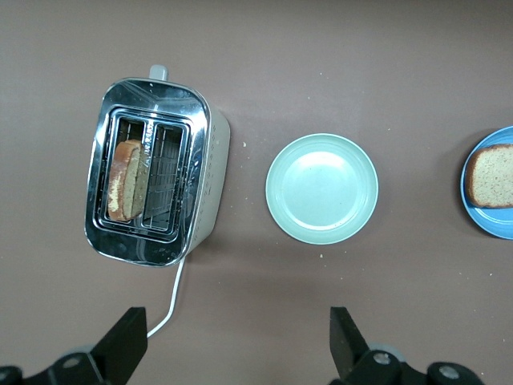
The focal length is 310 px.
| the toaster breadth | 203 mm. |
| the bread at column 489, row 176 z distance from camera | 518 mm. |
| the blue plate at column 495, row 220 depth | 548 mm. |
